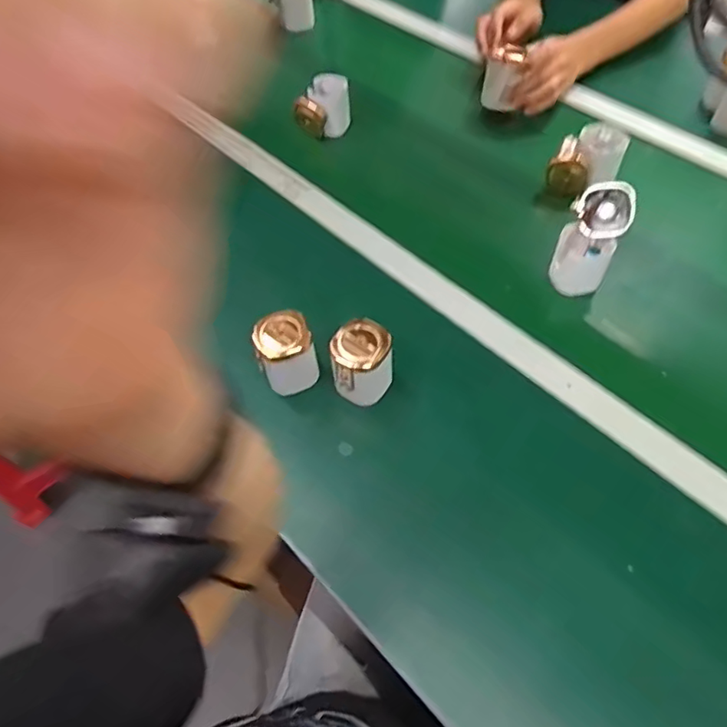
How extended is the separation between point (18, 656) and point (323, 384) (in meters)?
0.38

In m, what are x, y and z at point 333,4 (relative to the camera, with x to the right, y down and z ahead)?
(-0.057, -0.690, 1.064)

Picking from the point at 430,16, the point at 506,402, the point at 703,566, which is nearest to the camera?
the point at 703,566

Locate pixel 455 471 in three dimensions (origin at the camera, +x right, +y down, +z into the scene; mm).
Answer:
(97, 114, 585)

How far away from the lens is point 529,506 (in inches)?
21.49

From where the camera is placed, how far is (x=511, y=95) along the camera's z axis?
790 millimetres

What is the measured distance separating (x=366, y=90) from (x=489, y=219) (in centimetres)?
50.5

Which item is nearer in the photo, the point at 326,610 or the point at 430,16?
the point at 326,610

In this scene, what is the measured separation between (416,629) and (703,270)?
0.65m

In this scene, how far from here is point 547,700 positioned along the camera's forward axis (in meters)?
0.46

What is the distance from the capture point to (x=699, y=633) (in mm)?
436

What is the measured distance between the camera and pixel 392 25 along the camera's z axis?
115.5 centimetres

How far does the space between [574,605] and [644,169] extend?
601 millimetres

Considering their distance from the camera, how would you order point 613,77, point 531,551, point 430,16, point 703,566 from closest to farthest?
1. point 703,566
2. point 531,551
3. point 613,77
4. point 430,16

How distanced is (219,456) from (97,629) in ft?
0.42

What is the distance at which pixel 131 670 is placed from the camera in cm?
27.7

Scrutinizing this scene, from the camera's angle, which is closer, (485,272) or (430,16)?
(485,272)

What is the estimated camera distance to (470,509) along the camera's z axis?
568 mm

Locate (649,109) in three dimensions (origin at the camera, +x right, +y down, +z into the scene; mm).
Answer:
(435, -386, 840)

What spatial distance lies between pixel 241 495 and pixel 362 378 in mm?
255

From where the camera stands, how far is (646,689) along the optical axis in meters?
0.43

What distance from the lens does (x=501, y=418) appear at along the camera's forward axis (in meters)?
0.58
